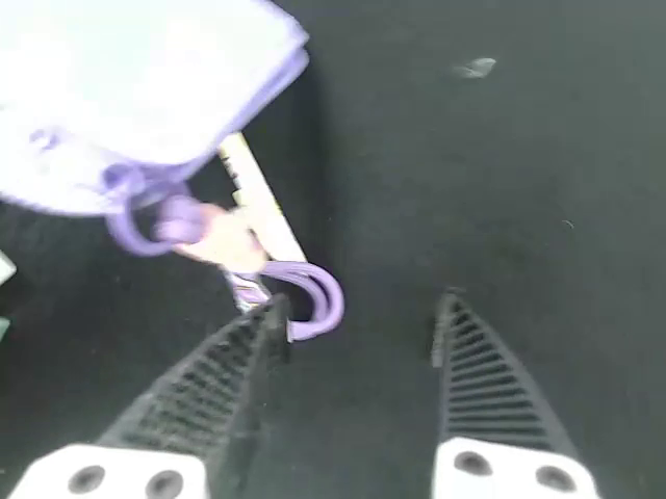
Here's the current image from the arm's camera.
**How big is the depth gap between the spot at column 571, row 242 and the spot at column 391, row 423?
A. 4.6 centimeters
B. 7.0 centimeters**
A

